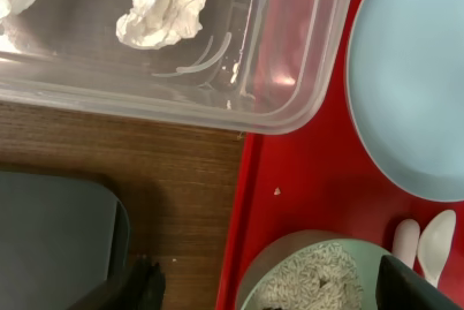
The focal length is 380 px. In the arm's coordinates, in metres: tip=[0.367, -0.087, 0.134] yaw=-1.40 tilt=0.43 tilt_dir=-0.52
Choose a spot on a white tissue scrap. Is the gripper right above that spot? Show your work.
White tissue scrap: at (160, 21)
Going straight down, the gripper lands at: (203, 168)
Offset right in the image ≈ -0.025 m
Offset up in the image ≈ 0.081 m
Image right, in the arm's axes = (cos(yaw), sin(yaw)) = (cos(-1.40), sin(-1.40)) = (0.170, -0.985)
Image up, in the arm's axes = (-sin(yaw), cos(yaw)) = (0.985, 0.170)
Move = offset right · image right + offset up · image up = -0.025 · (0.170, -0.985) + 0.081 · (0.985, 0.170) = (0.076, 0.038) m
Target = tip + move = (0.367, -0.087) + (0.076, 0.038) = (0.443, -0.049) m
Length of the move = √(0.076² + 0.038²) = 0.085 m
Lined up (within 0.02 m)? 0.085 ≥ 0.02, so no
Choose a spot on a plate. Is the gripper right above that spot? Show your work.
Plate: at (457, 57)
Going straight down, the gripper lands at: (203, 168)
Offset right in the image ≈ 0.179 m
Offset up in the image ≈ 0.073 m
Image right, in the arm's axes = (cos(yaw), sin(yaw)) = (cos(-1.40), sin(-1.40)) = (0.170, -0.985)
Image up, in the arm's axes = (-sin(yaw), cos(yaw)) = (0.985, 0.170)
Move = offset right · image right + offset up · image up = 0.179 · (0.170, -0.985) + 0.073 · (0.985, 0.170) = (0.102, -0.164) m
Target = tip + move = (0.367, -0.087) + (0.102, -0.164) = (0.469, -0.251) m
Length of the move = √(0.102² + (-0.164)²) = 0.193 m
Lined up (within 0.02 m)? 0.193 ≥ 0.02, so no
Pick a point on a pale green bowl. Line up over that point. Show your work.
Pale green bowl: at (367, 252)
Going straight down, the gripper lands at: (203, 168)
Offset right in the image ≈ 0.099 m
Offset up in the image ≈ -0.055 m
Image right, in the arm's axes = (cos(yaw), sin(yaw)) = (cos(-1.40), sin(-1.40)) = (0.170, -0.985)
Image up, in the arm's axes = (-sin(yaw), cos(yaw)) = (0.985, 0.170)
Move = offset right · image right + offset up · image up = 0.099 · (0.170, -0.985) + (-0.055) · (0.985, 0.170) = (-0.037, -0.107) m
Target = tip + move = (0.367, -0.087) + (-0.037, -0.107) = (0.330, -0.194) m
Length of the move = √((-0.037)² + (-0.107)²) = 0.113 m
Lined up before the move (within 0.02 m)? 0.113 ≥ 0.02, so no
